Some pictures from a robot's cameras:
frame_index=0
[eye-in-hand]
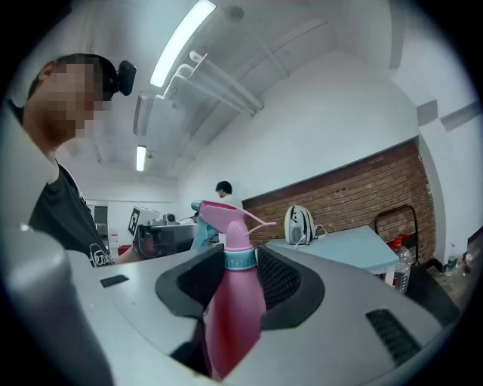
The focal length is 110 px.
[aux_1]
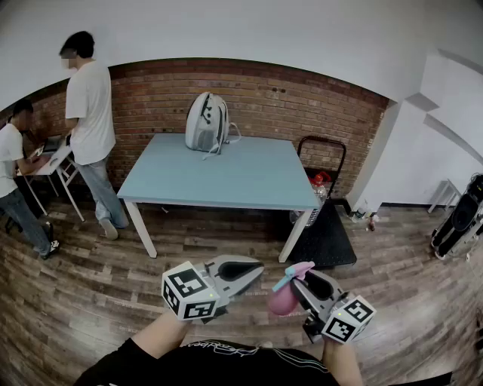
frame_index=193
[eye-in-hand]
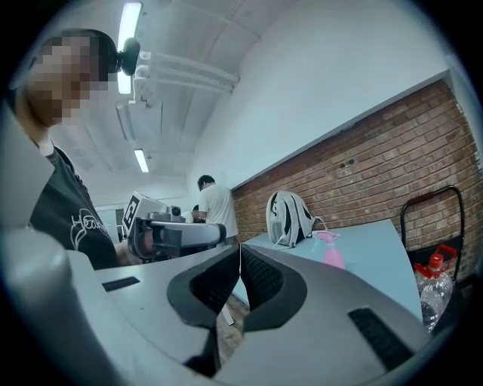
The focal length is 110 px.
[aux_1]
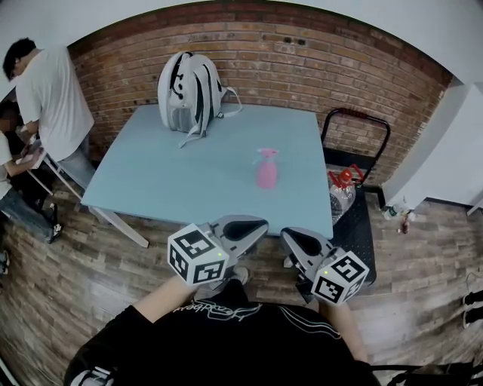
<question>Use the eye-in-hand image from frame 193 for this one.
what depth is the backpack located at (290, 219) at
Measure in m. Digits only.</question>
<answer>0.75</answer>
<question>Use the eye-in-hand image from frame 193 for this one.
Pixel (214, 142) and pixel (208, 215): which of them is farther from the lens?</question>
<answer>pixel (214, 142)</answer>
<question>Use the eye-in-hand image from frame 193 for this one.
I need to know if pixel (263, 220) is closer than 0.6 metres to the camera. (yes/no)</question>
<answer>No.</answer>
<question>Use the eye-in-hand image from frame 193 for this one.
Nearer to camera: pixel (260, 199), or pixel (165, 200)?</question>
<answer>pixel (260, 199)</answer>
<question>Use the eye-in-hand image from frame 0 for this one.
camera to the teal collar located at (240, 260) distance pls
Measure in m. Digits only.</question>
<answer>0.09</answer>
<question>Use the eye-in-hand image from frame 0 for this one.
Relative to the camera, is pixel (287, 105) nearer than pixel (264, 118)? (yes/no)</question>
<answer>Yes.</answer>
